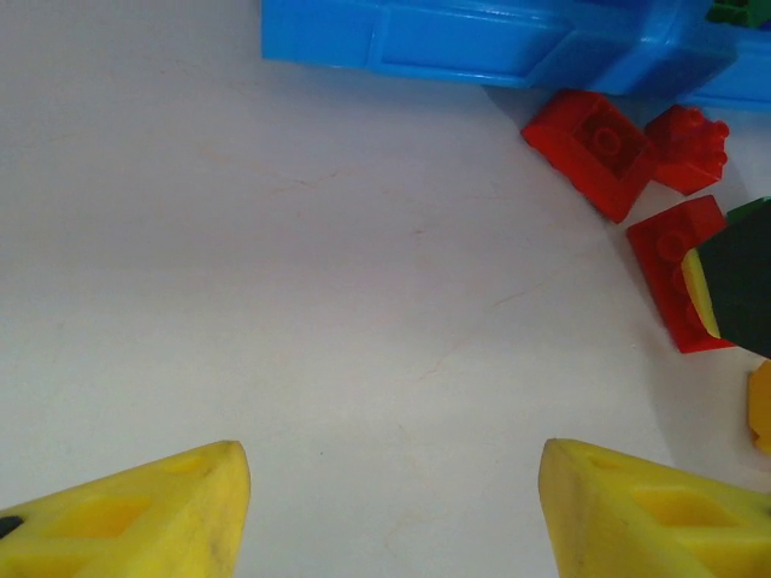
Name the horizontal side of the blue tray at <657, 48>, as seen in the picture, where the gripper is. Left
Would moving right or moving left take the gripper toward the red lego at <580, 131>? Right
Is 30 cm of forward travel too little to carry the fingertips to the point where they line up with the red lego at <580, 131>? (yes/no) No
